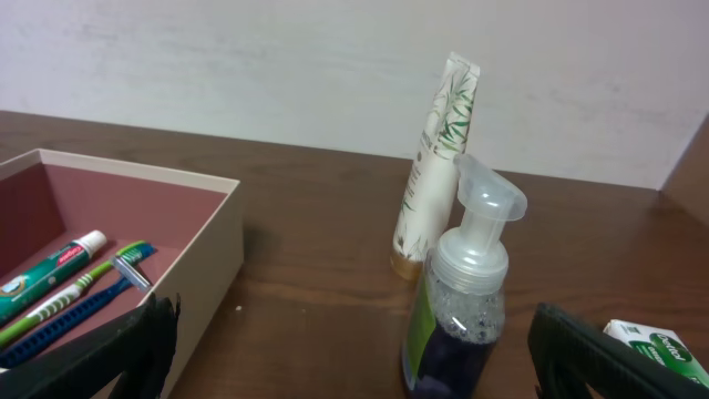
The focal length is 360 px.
With the picture turned half a revolution, where would the gripper lie relative to the white leaf-printed tube, right or left?
A: left
B: right

B

Seen from the wrist camera, if the gripper carried a box over to the white leaf-printed tube, which way would the gripper move, right or left?
A: right
B: left

A

Does a band rising from the image's bottom edge touch the white leaf-printed tube before it touches the green packet near 654,341?
A: no
B: yes

A

If you rotated this photo by 180 degrees, would the green packet near 654,341 be the higher of the two, compared with the white leaf-printed tube?
A: yes
B: no

A

